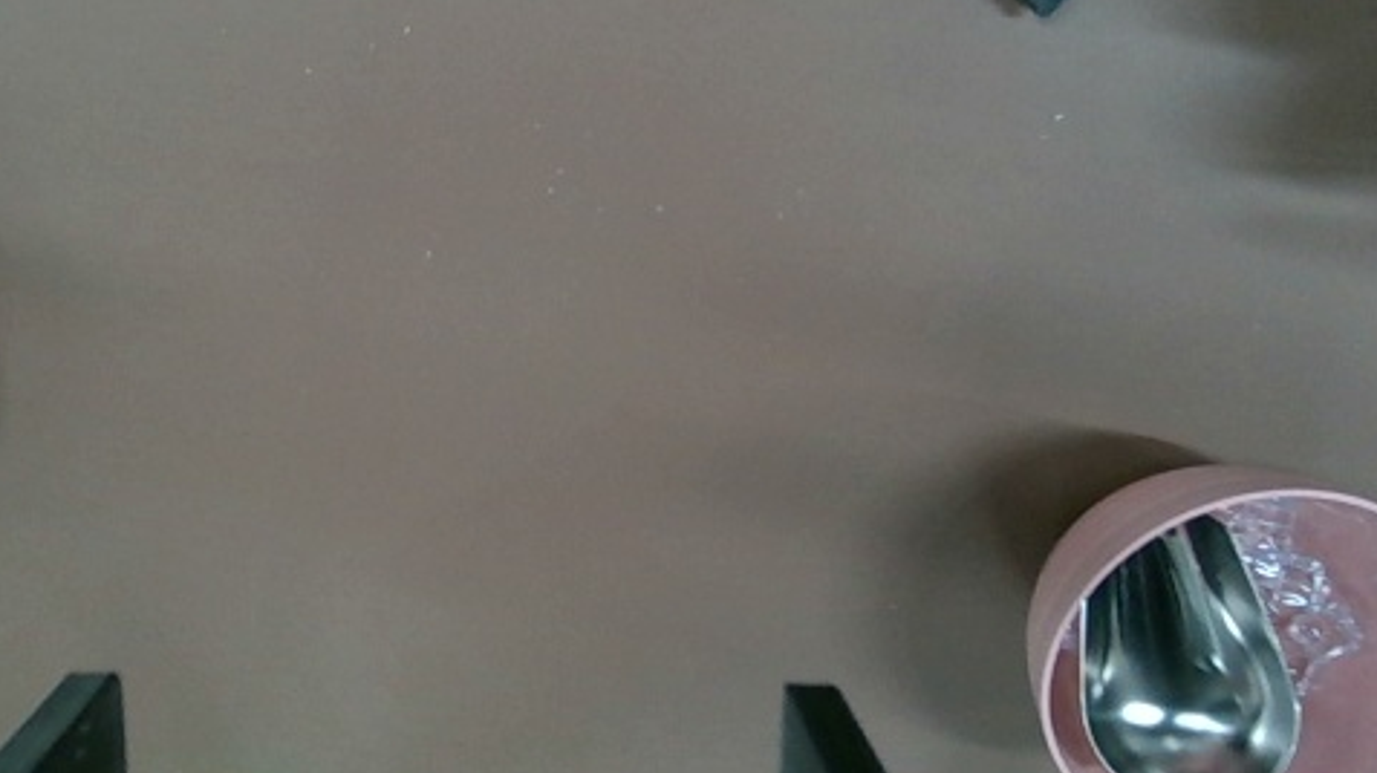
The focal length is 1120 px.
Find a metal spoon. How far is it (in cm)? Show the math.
Pixel: (1187, 679)
Opposite edges: (1103, 758), (1287, 667)
Size in the image = sqrt((1287 - 1103)^2 + (758 - 667)^2) = 205 px
Actual size ≈ 9.9 cm
Depth = focal length * actual size / size in the image = 1120 * 9.9 / 205 = 54.1 cm
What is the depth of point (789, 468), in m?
0.597
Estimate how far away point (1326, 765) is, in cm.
55.7
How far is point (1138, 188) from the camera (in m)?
0.545
